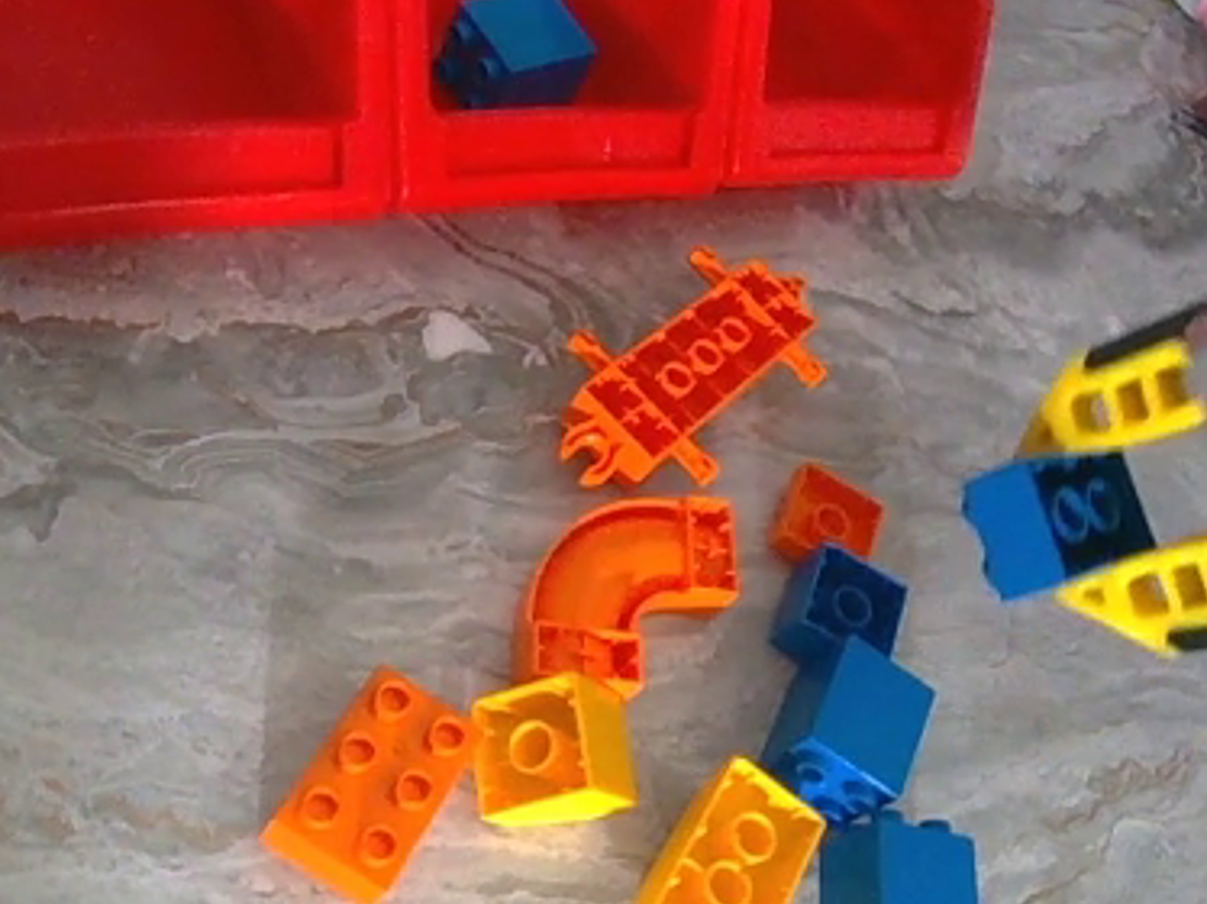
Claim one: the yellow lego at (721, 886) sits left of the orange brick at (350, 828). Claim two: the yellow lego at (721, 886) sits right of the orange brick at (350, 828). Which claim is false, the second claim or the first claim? the first claim
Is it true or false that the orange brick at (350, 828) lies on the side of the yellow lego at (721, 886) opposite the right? true
